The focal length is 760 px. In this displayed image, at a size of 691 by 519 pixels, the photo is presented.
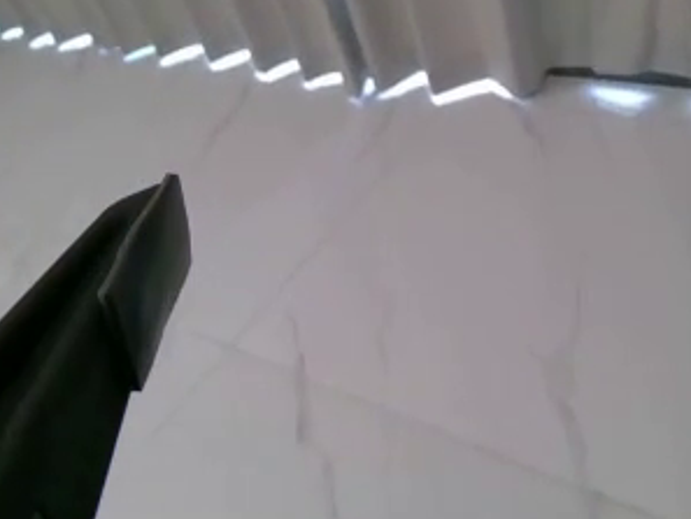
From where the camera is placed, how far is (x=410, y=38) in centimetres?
170.3

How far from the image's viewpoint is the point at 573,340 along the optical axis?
1.14 meters

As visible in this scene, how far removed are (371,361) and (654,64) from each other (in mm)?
861

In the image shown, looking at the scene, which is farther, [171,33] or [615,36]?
[171,33]

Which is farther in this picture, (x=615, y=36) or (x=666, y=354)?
(x=615, y=36)

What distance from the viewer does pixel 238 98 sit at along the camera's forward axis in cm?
192.8

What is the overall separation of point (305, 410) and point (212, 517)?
8.04 inches

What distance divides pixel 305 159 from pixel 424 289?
0.51 m

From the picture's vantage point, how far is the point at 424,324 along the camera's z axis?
124.3cm

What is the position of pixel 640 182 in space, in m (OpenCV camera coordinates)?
(0.536, -0.138, 1.321)

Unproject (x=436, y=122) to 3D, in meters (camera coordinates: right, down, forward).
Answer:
(0.201, -0.299, 1.622)

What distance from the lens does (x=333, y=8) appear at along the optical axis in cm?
170.1

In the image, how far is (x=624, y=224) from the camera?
49.75 inches

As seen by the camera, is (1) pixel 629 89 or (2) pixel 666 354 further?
(1) pixel 629 89

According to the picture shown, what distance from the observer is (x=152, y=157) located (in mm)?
1834

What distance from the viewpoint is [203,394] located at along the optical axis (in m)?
1.27

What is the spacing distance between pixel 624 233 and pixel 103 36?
1.72m

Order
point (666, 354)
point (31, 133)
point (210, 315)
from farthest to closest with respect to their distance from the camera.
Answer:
1. point (31, 133)
2. point (210, 315)
3. point (666, 354)

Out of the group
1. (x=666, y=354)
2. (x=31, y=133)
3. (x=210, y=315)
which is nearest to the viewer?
(x=666, y=354)

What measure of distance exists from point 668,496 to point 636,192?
576 millimetres

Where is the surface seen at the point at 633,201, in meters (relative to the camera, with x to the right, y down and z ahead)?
(0.512, -0.103, 1.296)

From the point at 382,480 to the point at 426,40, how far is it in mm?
985

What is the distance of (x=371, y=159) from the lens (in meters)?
1.59
